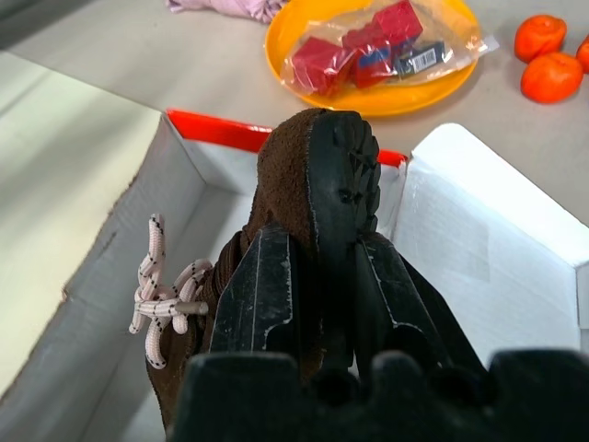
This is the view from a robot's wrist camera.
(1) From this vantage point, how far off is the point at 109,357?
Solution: The point at 109,357 sits about 221 mm away.
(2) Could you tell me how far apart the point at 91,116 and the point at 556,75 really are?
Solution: That's roughly 412 mm.
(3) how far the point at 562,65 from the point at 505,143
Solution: That's roughly 79 mm.
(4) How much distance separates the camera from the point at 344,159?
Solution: Close to 93 mm.
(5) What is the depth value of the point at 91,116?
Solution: Maybe 357 mm.
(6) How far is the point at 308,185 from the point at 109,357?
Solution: Roughly 200 mm in a straight line.
